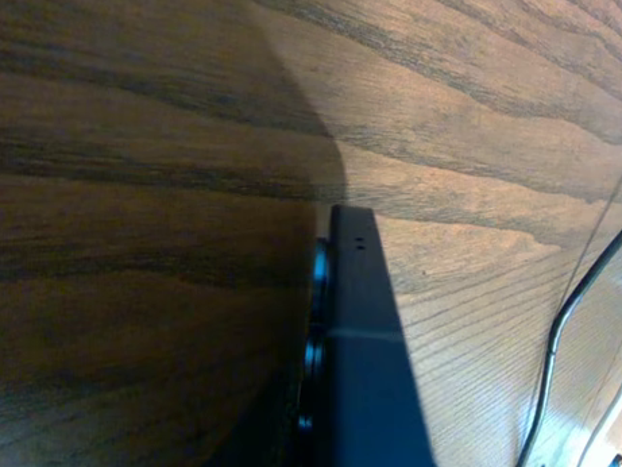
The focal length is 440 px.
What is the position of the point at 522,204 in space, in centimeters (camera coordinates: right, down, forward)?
(7.2, -1.0, 14.6)

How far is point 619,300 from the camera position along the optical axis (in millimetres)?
298

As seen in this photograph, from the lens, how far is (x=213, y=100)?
66mm

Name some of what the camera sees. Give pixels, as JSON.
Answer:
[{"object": "black cable", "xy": [563, 316]}, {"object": "phone", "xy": [356, 356]}]

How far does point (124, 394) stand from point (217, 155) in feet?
0.138

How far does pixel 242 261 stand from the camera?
7.9 centimetres

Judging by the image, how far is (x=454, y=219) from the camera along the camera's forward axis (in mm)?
120

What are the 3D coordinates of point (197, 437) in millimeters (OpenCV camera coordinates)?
(-22, 40, 86)

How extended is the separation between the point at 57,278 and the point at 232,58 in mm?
40

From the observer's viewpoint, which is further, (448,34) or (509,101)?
(509,101)

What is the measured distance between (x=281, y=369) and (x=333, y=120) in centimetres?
5.2

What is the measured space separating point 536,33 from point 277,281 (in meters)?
0.097

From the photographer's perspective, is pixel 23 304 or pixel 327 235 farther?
pixel 327 235

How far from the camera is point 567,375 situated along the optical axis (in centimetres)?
27.3

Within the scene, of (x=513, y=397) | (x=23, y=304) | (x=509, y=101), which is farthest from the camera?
(x=513, y=397)

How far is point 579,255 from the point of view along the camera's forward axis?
0.676 ft

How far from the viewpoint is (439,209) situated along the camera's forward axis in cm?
11.4

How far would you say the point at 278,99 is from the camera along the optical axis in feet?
0.238
